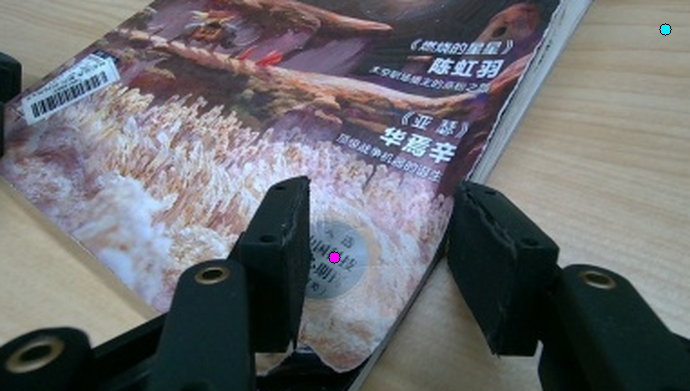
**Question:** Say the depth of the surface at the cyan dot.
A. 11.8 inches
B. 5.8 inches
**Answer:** B

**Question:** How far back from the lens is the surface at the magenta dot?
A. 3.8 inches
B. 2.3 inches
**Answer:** A

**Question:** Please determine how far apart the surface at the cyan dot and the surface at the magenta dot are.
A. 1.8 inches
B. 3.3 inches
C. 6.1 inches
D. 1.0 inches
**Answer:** C

